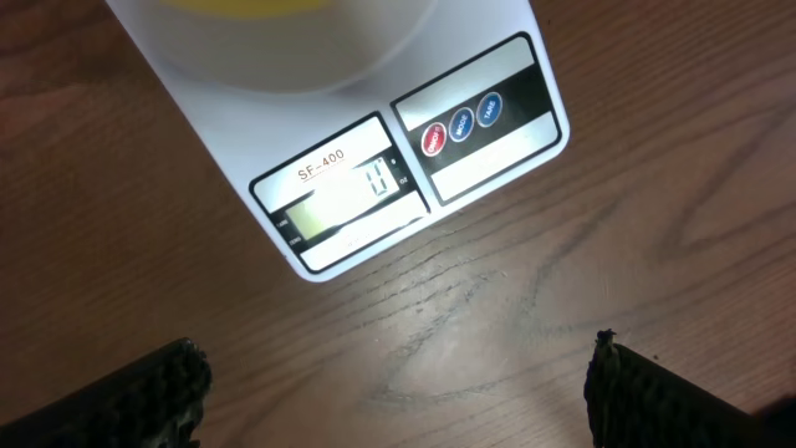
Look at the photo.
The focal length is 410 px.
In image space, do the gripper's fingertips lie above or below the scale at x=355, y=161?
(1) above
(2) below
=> (2)
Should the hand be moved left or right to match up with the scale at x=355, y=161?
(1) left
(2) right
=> (1)
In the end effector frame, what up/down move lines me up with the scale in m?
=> 0.017 meters up.
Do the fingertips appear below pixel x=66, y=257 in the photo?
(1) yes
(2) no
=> (1)
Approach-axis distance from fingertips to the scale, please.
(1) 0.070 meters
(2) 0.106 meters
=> (2)
